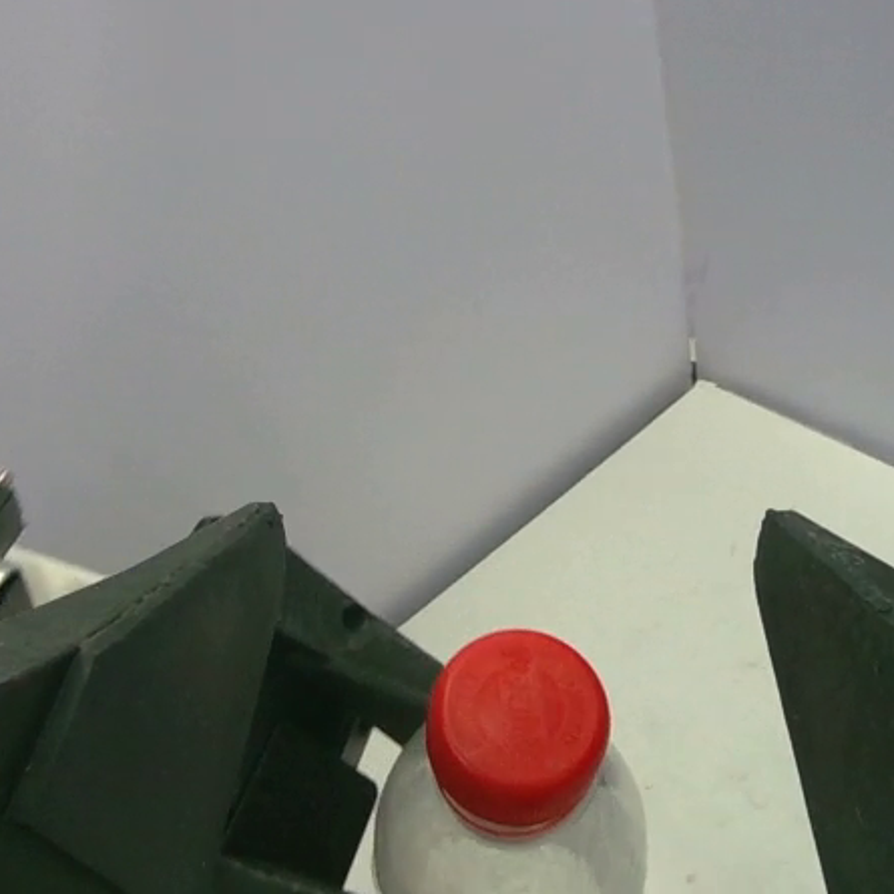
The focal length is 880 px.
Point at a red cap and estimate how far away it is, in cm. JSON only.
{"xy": [519, 712], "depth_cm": 15.0}
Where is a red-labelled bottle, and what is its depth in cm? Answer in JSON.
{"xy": [507, 814], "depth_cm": 15.0}
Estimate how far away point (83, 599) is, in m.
0.098
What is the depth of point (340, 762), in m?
0.247
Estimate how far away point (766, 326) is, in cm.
93.8
